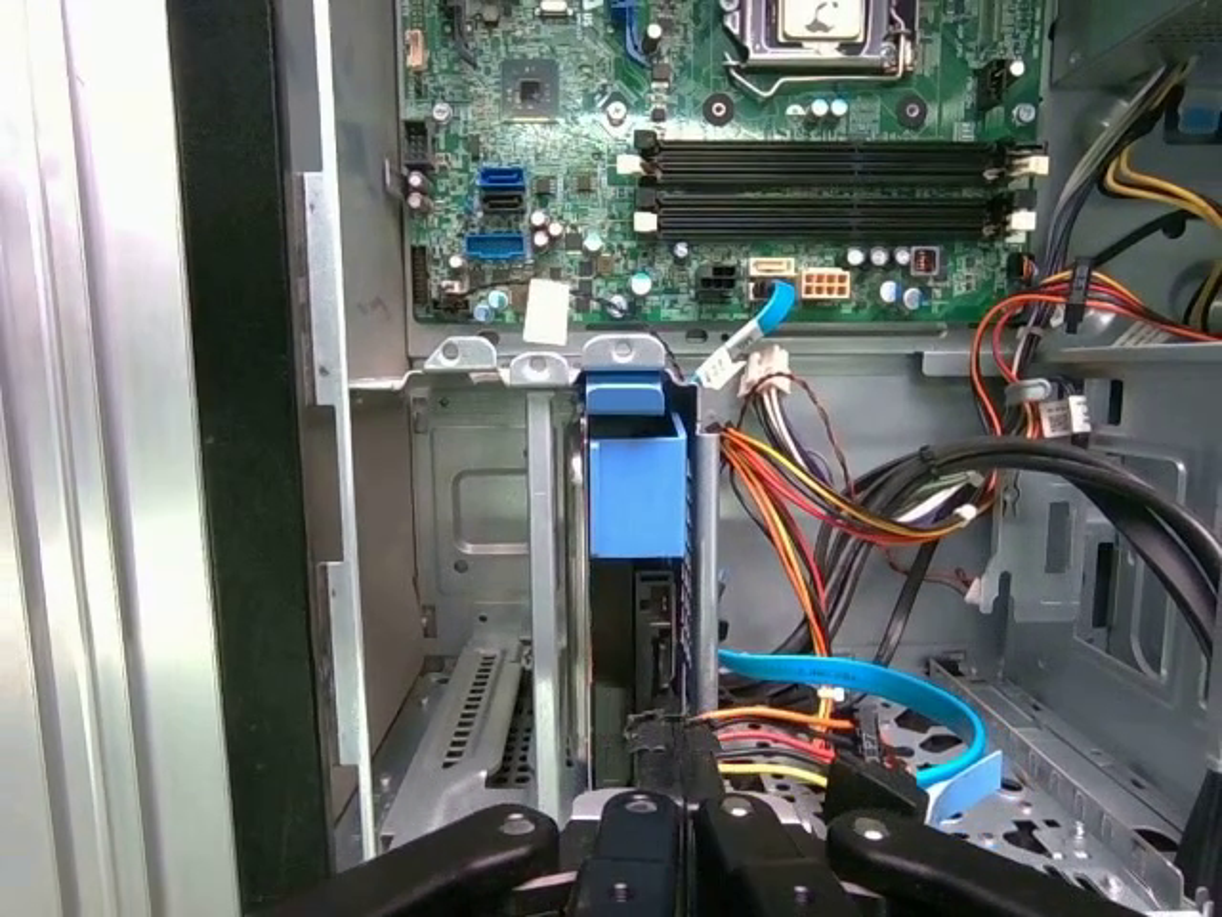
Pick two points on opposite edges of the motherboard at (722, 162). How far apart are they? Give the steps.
True size: about 24.2 cm
Opposite edges: (403, 162), (1045, 162)
Size in the image = 1045 - 403 = 642 px
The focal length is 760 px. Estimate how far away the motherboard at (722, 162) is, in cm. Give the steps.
Depth = focal length * true size / size in the image = 760 * 24.2 / 642 = 28.6 cm
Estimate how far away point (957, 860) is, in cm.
10.0
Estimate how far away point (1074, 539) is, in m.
0.273
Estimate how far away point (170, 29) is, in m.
0.138
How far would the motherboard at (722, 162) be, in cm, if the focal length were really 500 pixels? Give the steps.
Depth = focal length * true size / size in the image = 500 * 24.2 / 642 = 18.8 cm
